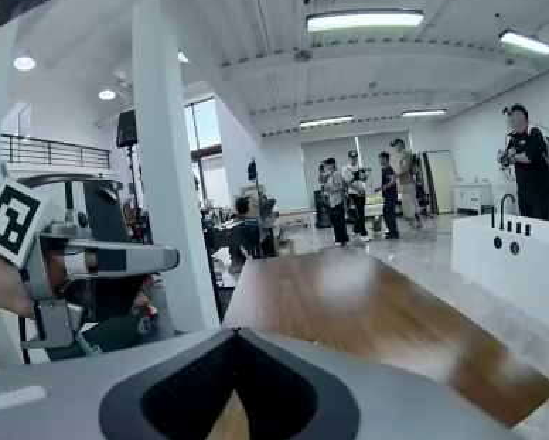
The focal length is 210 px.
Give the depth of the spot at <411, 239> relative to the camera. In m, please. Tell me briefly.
About 3.58 m from the camera.
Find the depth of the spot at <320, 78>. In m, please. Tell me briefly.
3.25 m, roughly.
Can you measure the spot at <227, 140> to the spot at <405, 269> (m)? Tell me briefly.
Best guess: 4.86 m.
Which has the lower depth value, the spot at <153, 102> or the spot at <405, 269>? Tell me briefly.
The spot at <153, 102> is the nearer one.
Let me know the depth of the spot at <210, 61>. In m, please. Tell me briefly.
Somewhere near 2.14 m.
